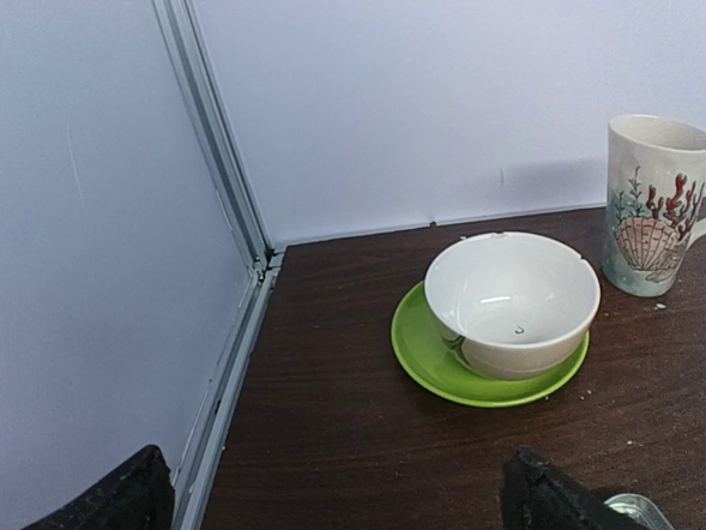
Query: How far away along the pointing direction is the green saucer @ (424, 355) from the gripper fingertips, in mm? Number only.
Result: 171
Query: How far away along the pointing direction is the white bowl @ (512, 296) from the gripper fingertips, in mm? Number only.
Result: 193
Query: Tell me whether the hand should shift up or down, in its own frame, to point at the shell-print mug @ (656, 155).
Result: up
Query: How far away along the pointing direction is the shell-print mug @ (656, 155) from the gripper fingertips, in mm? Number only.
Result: 164
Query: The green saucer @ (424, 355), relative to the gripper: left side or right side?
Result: right
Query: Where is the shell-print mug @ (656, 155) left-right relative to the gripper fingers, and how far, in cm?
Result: right 22
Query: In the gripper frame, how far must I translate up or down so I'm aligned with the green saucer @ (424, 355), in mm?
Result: down 91
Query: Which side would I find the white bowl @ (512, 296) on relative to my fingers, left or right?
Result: right
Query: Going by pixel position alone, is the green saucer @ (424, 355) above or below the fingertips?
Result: above
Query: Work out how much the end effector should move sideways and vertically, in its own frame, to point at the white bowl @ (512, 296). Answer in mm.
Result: right 136, then down 55
